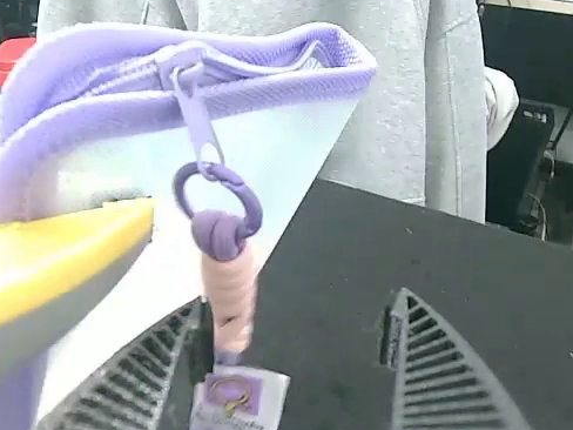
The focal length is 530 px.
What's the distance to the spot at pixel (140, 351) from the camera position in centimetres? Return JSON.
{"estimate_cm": 11.0}
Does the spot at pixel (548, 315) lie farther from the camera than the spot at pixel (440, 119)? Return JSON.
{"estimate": false}
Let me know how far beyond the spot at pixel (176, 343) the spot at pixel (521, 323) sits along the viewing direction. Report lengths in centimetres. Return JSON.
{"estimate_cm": 23.9}
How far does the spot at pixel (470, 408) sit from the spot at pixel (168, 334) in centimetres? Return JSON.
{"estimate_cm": 6.3}
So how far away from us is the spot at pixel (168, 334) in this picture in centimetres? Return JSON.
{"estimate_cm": 11.8}
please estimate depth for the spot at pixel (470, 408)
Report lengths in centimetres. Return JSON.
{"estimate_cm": 9.5}
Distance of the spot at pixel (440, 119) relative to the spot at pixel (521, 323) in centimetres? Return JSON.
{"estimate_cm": 27.0}
